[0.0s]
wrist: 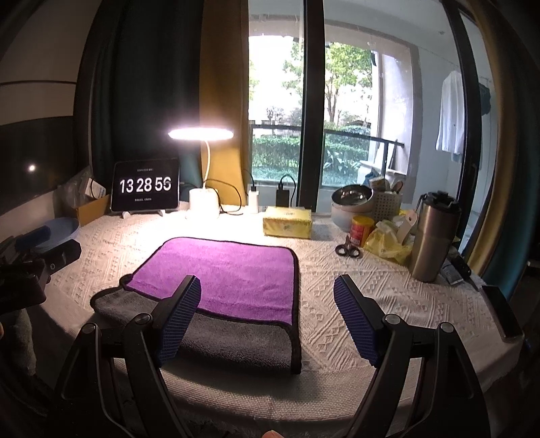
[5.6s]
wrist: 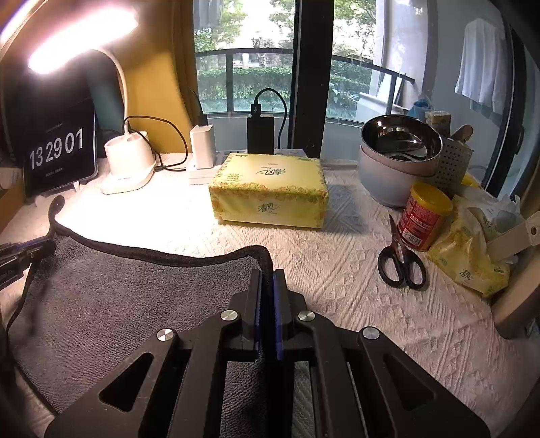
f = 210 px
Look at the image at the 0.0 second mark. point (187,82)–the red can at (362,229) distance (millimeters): 639
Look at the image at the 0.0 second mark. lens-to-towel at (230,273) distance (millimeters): 357
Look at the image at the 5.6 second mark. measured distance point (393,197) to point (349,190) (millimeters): 72
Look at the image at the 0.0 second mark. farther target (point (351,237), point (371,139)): point (371,139)
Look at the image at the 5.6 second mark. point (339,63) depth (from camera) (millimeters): 1524
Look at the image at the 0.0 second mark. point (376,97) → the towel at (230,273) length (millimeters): 2941
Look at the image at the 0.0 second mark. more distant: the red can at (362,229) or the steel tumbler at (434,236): red can
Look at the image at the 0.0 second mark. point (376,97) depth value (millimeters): 2159
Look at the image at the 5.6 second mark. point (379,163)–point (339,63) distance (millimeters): 2055
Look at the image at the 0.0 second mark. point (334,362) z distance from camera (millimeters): 194
